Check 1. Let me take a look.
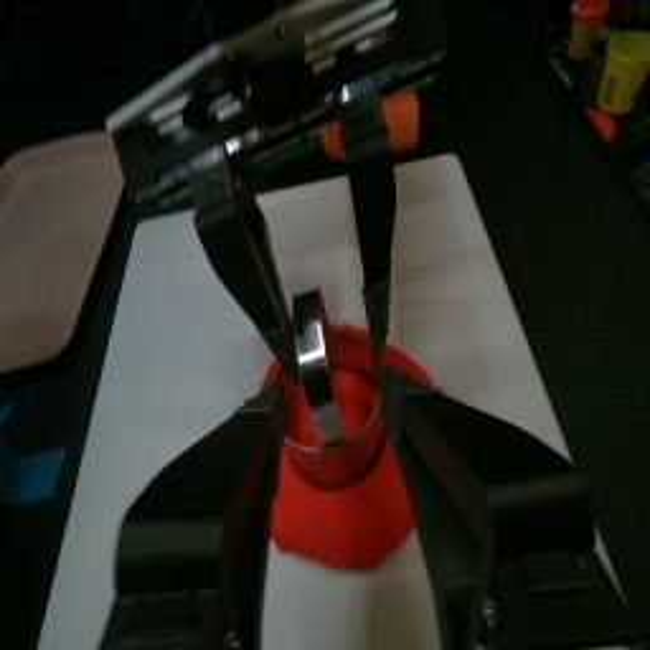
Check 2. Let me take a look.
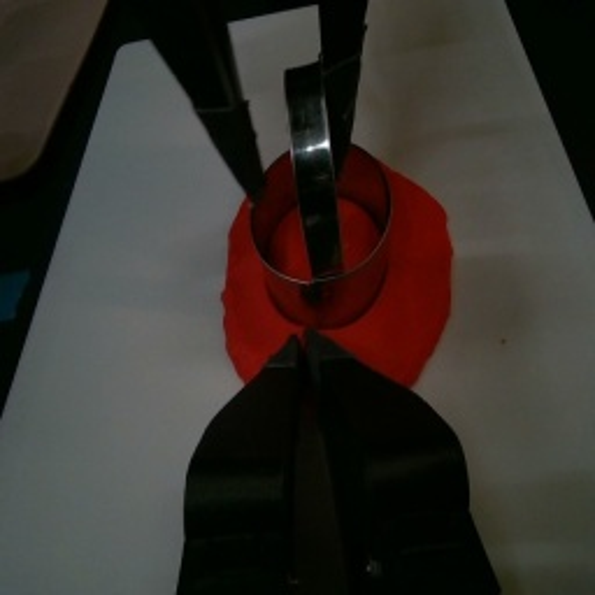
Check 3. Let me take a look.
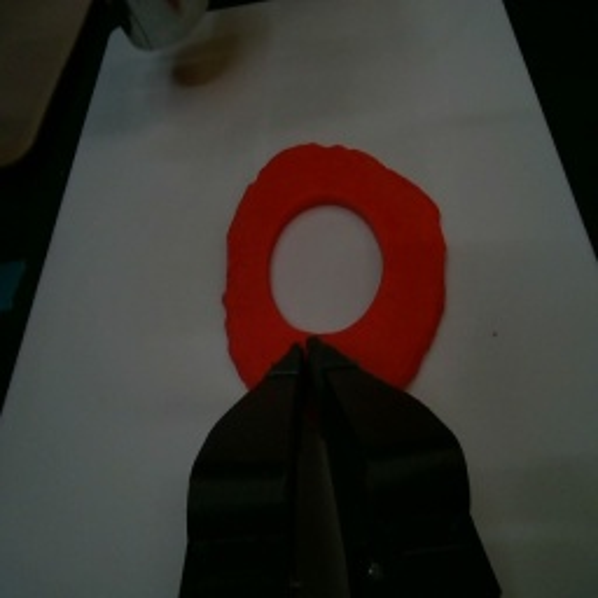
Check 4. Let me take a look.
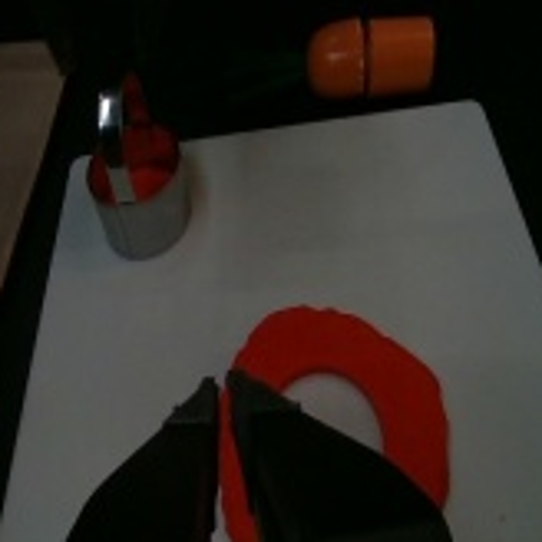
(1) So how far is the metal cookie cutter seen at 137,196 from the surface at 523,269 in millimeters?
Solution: 217 millimetres.
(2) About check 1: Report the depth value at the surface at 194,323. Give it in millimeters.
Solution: 297 millimetres.
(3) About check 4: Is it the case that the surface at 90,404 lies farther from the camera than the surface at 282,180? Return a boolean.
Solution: False
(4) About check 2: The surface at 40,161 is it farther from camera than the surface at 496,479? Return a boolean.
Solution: True
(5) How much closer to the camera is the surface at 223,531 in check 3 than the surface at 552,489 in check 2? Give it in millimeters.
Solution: 65 millimetres.
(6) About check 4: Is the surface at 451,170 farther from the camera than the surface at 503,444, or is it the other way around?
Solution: The surface at 451,170.
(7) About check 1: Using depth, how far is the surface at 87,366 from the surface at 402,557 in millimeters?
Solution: 244 millimetres.
